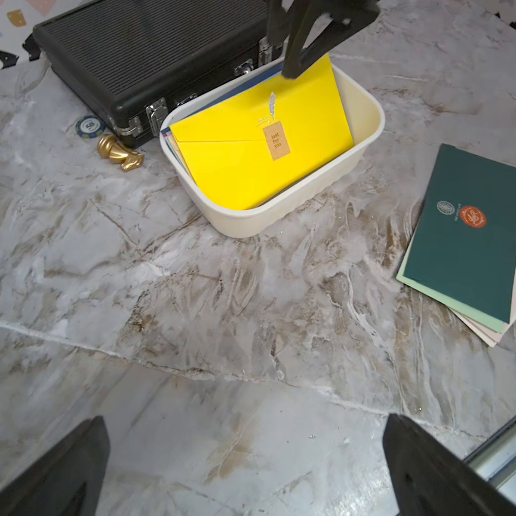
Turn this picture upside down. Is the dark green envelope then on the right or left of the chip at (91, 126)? Left
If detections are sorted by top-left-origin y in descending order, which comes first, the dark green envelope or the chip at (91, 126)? The dark green envelope
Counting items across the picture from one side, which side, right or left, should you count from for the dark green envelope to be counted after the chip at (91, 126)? Left
